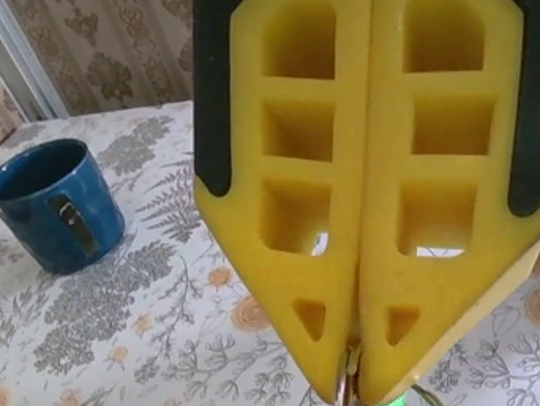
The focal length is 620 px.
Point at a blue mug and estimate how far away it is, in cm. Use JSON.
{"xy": [52, 196], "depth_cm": 47.5}
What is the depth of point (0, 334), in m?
0.49
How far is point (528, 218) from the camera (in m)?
0.08
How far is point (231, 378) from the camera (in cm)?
40.0
